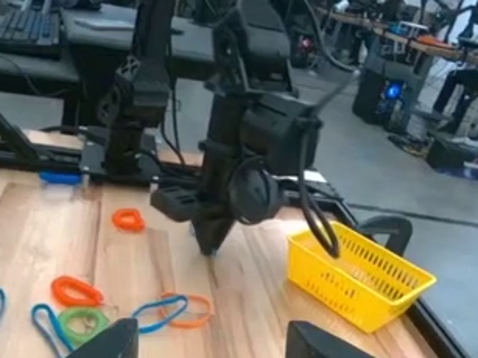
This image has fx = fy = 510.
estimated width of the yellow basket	15.0 cm.
